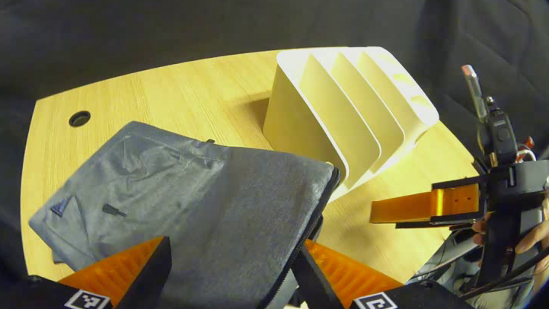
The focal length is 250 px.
The cream bookshelf seen at (343, 112) and the wooden table seen at (168, 89) differ in depth, and the closer of them is the cream bookshelf.
How much farther the spot at (234, 108) is than the spot at (371, 157) from the camera: 161 mm.
Along the camera's viewing axis, the spot at (383, 83) is 517 mm out.
Of the spot at (342, 162) and the spot at (406, 156), the one farther from the camera is the spot at (406, 156).
Between the spot at (259, 26) and the spot at (152, 100), the one that lies farther from the camera is the spot at (259, 26).
Taking depth into account, the spot at (234, 108) and the wooden table seen at (168, 89) are 185 mm apart.
